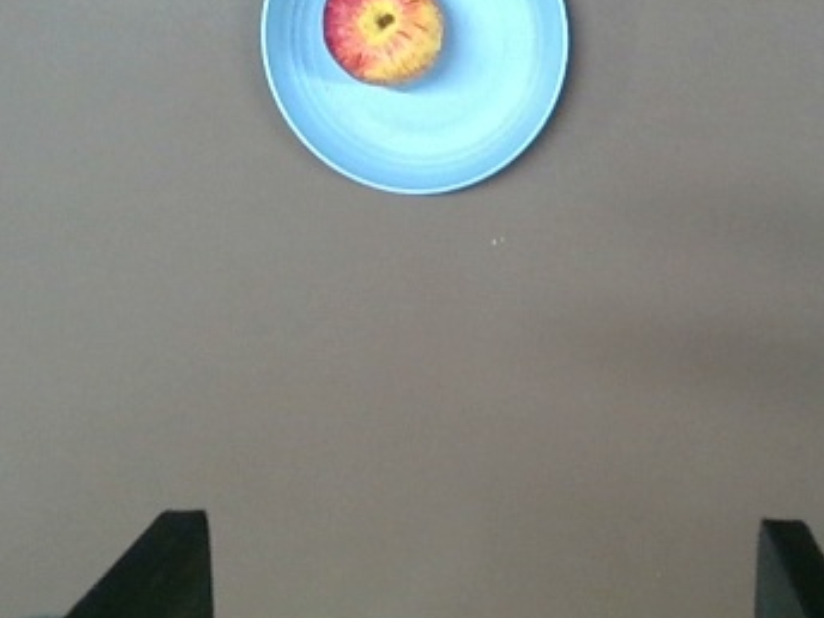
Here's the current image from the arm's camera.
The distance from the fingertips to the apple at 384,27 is 18 in.
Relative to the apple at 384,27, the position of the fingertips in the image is lower.
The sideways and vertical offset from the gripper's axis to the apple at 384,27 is 3 in left and 6 in up.
